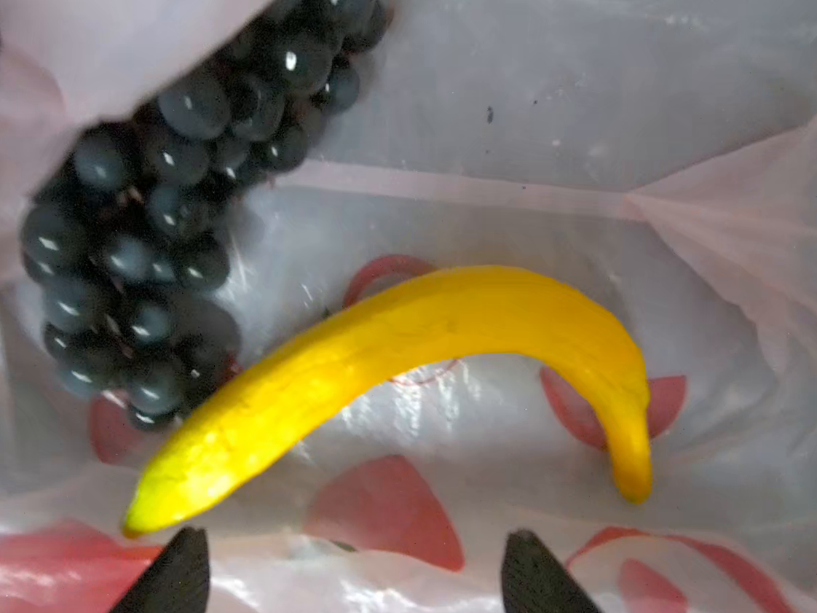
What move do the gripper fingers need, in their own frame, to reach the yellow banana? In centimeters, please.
3.4 centimetres to the right, then 0.5 centimetres up, then 7.5 centimetres forward.
